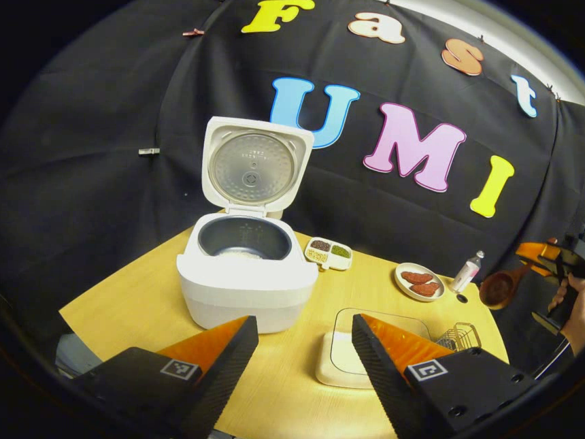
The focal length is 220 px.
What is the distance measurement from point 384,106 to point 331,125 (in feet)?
0.711

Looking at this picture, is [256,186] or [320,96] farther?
[320,96]

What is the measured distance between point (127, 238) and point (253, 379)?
91.3 cm

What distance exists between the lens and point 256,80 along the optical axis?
689 mm

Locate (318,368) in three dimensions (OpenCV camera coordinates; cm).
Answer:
(4.2, 29.8, 29.6)

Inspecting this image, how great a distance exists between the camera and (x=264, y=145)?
45.0cm

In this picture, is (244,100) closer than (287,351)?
No

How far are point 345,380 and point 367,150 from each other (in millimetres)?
759

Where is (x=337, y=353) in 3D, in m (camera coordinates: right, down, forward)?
(0.083, 0.291, 0.335)

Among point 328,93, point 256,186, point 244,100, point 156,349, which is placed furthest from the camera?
point 244,100

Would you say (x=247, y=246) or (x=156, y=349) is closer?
(x=156, y=349)

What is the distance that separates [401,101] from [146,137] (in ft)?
3.421

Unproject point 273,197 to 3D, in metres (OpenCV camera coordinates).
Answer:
(-0.047, -0.062, 0.541)

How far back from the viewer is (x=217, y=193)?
50.6cm

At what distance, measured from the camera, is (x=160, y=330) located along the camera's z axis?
322 millimetres

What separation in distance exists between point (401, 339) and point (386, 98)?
0.823m

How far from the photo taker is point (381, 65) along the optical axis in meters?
0.562

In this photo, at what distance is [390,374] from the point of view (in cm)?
6.7

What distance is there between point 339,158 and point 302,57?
498 millimetres

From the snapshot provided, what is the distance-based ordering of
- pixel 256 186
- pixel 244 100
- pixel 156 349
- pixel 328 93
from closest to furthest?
pixel 156 349 < pixel 256 186 < pixel 328 93 < pixel 244 100

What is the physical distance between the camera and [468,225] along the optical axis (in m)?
0.670

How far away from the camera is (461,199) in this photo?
650 mm

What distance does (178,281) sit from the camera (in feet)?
1.545
